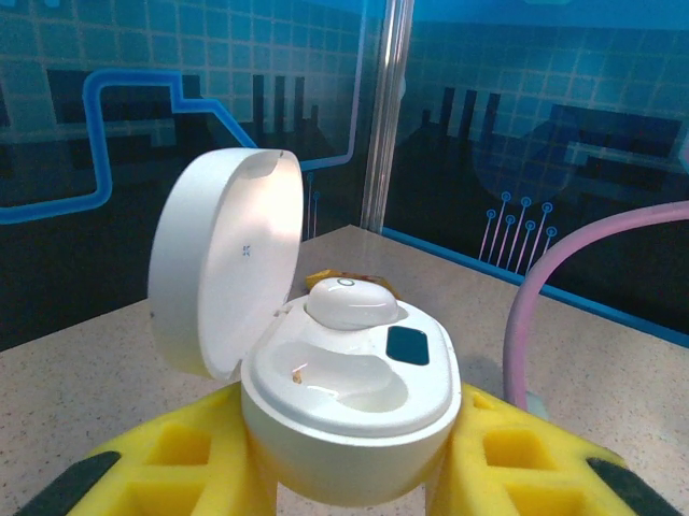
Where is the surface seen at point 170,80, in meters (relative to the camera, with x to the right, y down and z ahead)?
(-0.215, -0.220, 0.515)

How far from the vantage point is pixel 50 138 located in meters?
0.44

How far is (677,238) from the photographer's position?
615 millimetres

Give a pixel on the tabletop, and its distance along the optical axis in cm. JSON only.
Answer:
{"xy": [65, 356], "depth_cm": 46.0}

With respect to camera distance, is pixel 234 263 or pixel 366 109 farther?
pixel 366 109

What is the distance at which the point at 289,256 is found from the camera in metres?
0.10

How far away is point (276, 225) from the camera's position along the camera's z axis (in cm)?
9.5

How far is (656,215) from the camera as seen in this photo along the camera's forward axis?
15.8cm

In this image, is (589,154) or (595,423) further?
(589,154)

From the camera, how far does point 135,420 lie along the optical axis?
1.286 ft

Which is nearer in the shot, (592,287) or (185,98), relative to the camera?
(185,98)

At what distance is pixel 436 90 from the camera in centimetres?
78.5

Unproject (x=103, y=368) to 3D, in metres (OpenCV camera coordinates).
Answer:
(-0.260, 0.120, 0.449)

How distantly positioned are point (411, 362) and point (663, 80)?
71.4cm

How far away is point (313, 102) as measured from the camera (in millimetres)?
716

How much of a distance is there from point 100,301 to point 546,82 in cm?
73.5

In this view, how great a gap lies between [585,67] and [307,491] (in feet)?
2.46

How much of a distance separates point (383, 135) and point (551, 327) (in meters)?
0.48
